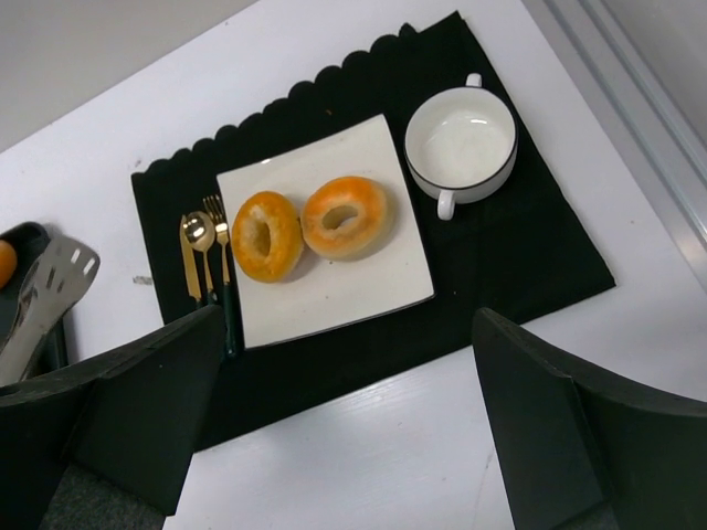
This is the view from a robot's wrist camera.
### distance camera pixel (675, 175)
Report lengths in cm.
40.0

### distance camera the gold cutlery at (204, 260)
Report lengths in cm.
51.7

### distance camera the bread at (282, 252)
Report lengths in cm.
43.5

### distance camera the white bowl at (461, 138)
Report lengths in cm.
44.4

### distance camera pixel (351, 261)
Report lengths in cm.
45.5

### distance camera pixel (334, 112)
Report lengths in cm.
50.7

